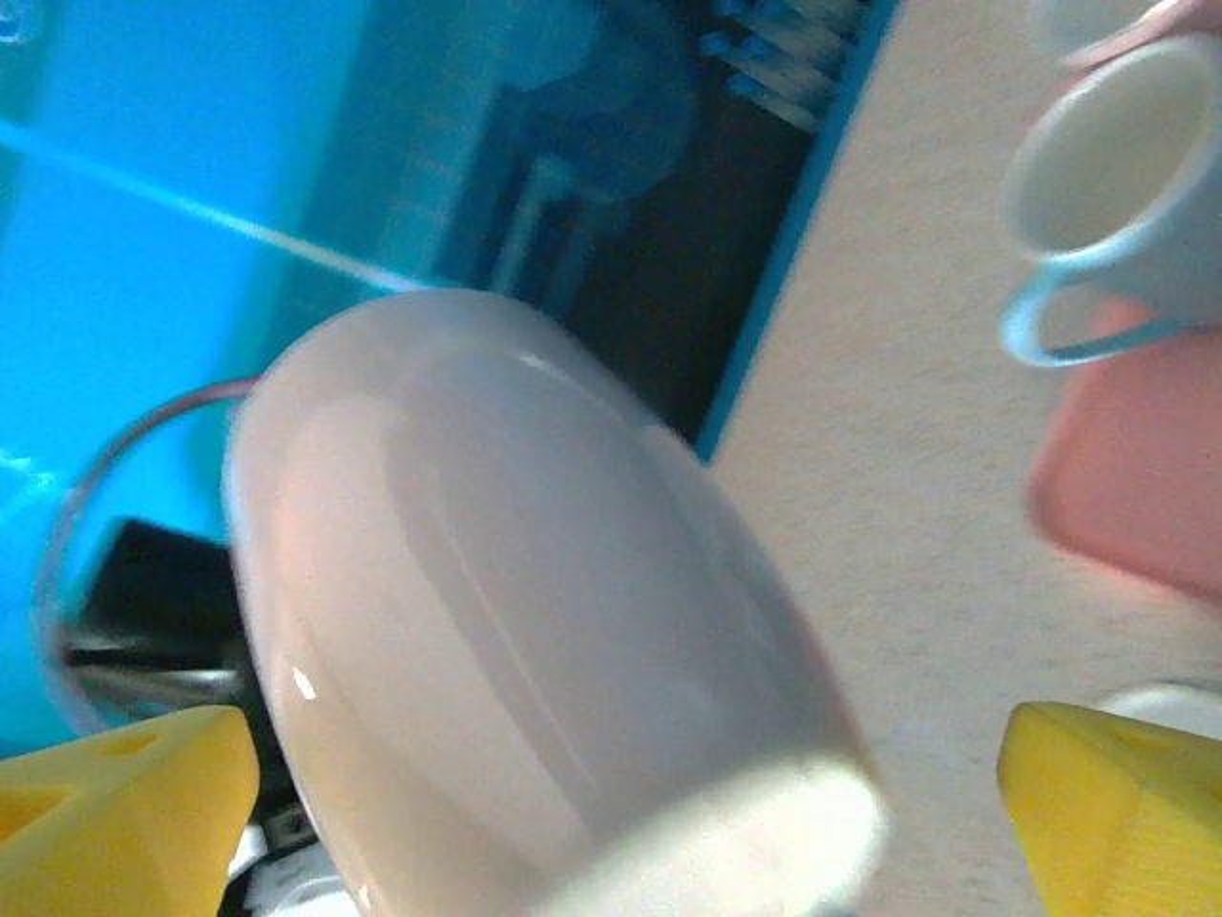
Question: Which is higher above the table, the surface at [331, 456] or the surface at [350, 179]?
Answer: surface at [350, 179]

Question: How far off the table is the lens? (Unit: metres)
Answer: 0.329

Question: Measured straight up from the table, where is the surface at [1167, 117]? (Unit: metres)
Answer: 0.099

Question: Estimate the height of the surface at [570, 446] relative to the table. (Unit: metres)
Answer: 0.300

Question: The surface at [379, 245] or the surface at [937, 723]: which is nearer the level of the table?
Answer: surface at [937, 723]

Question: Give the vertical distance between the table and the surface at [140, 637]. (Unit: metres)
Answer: 0.365

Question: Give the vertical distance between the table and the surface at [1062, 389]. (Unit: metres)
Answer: 0.000

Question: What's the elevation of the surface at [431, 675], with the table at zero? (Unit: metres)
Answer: 0.310

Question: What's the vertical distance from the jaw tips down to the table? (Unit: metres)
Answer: 0.285

